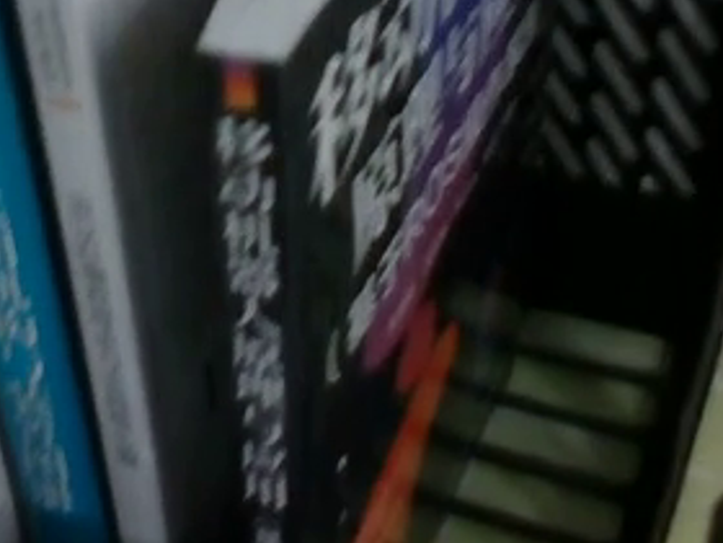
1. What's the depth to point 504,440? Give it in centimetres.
50.5 centimetres
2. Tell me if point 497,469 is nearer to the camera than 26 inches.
yes
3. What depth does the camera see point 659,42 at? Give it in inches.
17.6 inches
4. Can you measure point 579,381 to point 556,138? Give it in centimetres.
8.4 centimetres
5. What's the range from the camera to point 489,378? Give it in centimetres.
47.7 centimetres
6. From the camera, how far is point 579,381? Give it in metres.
0.519 metres
